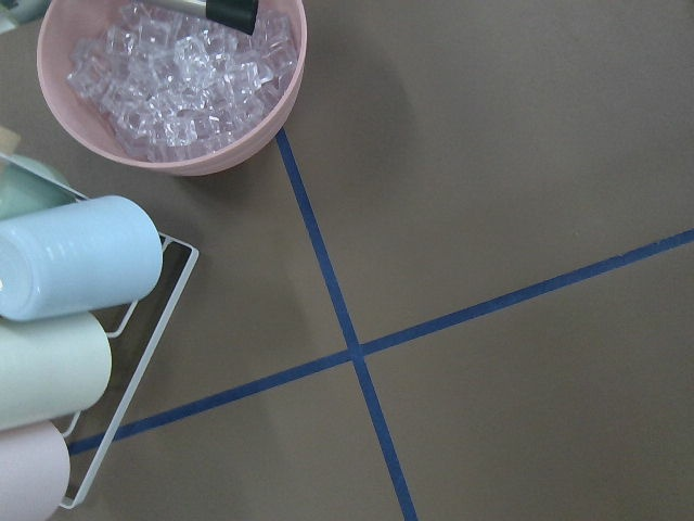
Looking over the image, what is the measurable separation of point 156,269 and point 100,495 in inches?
8.14

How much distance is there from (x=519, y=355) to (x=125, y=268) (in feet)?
0.996

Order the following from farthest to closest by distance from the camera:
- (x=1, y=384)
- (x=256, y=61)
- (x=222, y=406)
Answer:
(x=222, y=406), (x=256, y=61), (x=1, y=384)

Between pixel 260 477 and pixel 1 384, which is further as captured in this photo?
pixel 260 477

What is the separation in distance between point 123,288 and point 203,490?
185 millimetres

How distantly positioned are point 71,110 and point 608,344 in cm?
45.4

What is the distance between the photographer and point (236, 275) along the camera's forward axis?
0.429 metres

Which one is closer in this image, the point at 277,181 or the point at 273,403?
the point at 273,403

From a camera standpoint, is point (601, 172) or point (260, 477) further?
point (601, 172)

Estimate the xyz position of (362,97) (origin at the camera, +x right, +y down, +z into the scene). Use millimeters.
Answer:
(14, -148, 450)

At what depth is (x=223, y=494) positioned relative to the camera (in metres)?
0.401

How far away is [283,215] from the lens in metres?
0.436

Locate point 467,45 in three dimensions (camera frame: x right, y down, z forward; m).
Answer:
(0.108, -0.197, 0.454)

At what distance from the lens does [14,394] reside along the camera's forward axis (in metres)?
0.280

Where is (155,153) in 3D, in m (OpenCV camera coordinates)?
(-0.145, -0.083, 0.382)

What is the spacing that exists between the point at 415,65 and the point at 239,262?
23.5cm

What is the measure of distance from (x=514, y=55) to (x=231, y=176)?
0.274m

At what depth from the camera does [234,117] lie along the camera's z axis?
1.251ft

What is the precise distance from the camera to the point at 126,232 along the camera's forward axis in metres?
0.319

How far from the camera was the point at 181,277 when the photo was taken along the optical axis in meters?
0.423

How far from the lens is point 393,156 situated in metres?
0.440

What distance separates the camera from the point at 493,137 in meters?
0.440

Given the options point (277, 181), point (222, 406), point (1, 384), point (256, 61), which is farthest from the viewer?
point (277, 181)
